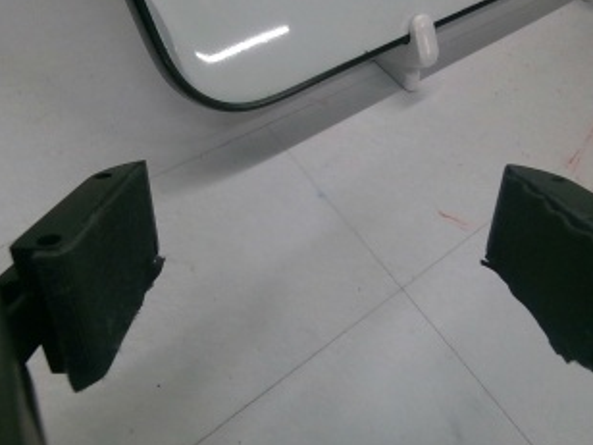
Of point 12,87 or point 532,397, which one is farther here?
point 12,87

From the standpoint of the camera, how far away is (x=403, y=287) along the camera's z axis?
16.0cm

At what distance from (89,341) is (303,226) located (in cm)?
10.5

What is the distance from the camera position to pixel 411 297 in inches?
6.23

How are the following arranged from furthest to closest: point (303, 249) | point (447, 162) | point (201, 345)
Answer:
1. point (447, 162)
2. point (303, 249)
3. point (201, 345)

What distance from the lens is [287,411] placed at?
13.3cm

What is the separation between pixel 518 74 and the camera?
23.4cm

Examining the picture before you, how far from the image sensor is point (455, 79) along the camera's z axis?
8.78 inches

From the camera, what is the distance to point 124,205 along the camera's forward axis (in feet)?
0.279

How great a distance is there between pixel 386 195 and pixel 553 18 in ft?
0.633

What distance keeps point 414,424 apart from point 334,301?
48mm

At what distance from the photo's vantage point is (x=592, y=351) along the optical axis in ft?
0.239

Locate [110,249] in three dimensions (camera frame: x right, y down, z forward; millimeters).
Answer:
(-35, 5, 79)

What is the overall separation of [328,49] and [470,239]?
98mm

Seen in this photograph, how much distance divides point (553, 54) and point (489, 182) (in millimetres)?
117

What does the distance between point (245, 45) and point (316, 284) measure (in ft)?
0.298

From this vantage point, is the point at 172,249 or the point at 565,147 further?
the point at 565,147

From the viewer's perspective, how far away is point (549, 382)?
149mm

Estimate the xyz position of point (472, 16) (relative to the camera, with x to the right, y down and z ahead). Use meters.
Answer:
(0.107, -0.125, 0.253)

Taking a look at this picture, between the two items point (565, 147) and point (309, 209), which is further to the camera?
point (565, 147)

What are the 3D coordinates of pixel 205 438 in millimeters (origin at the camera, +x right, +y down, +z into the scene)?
(-28, 66, 126)

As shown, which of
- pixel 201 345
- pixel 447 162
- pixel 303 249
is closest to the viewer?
pixel 201 345

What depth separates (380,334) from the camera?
0.150 m
